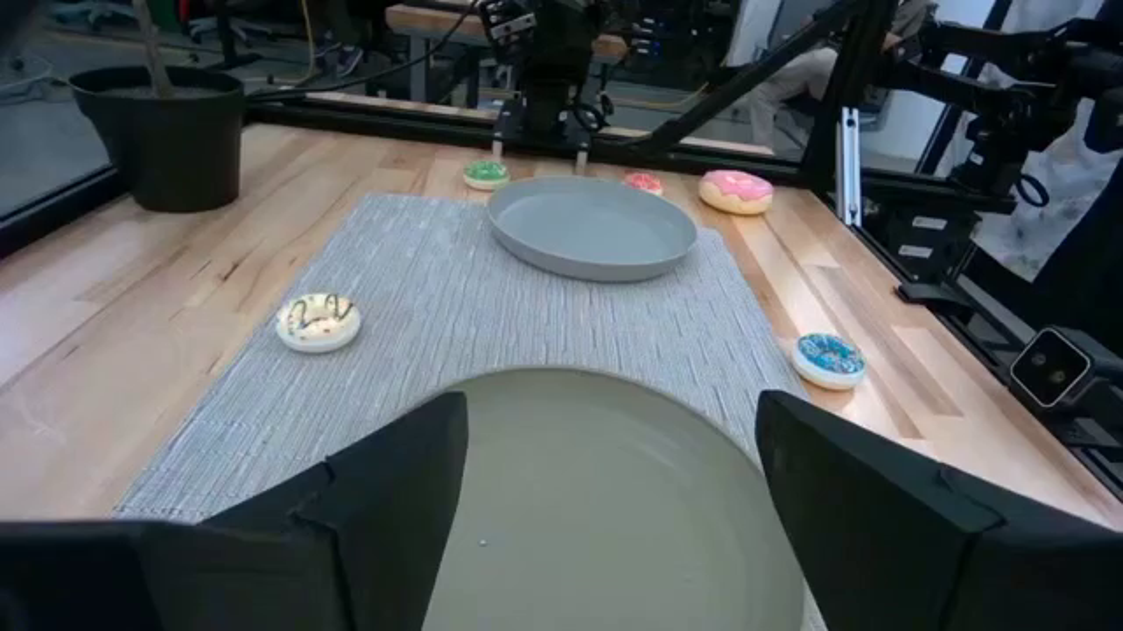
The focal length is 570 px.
**Question:** What gripper opening do I need for the white-iced sprinkled donut at column 318, row 318? Give it in meters. Roughly is fine. Answer in JSON.
**Answer:** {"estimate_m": 0.05}

**Question:** Checking: how far is the plate at column 590, row 228 from my camera right now? Give it in meters. Roughly is fine. Answer in JSON.
**Answer:** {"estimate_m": 0.55}

**Question:** Estimate how far from the lens the white-iced sprinkled donut at column 318, row 318 is. Give it in meters. Roughly is fine. Answer in JSON.
**Answer:** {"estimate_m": 0.35}

